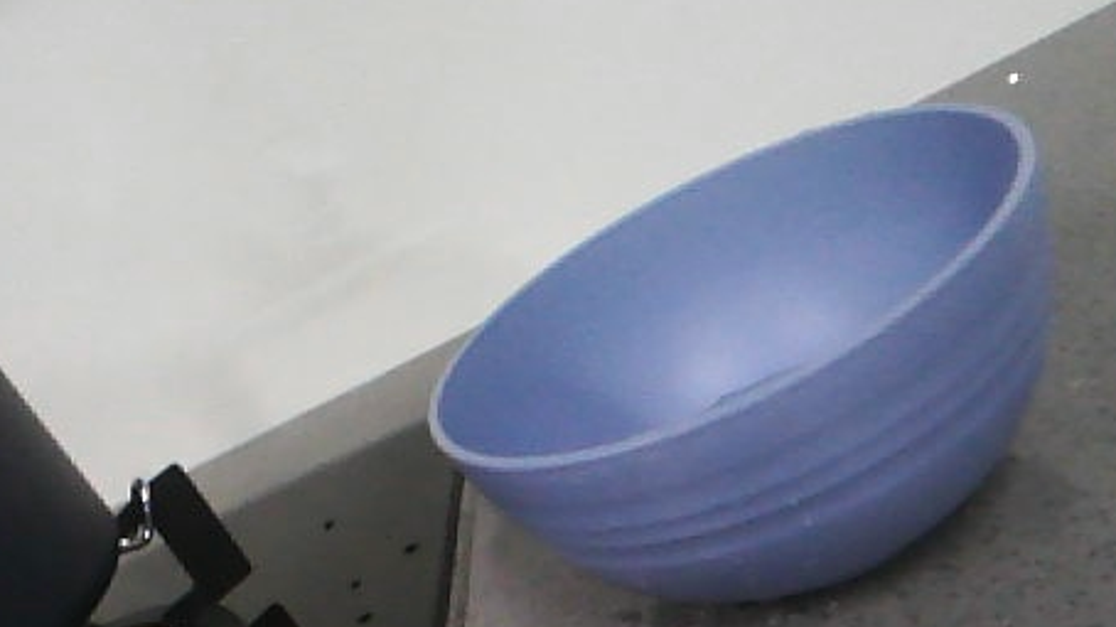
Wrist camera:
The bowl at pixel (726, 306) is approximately 12 centimeters in width.
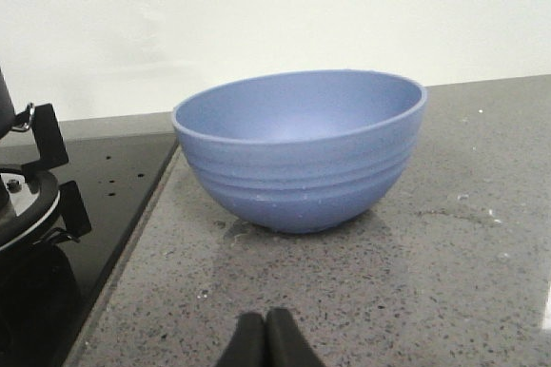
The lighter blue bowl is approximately 12 centimeters in width.
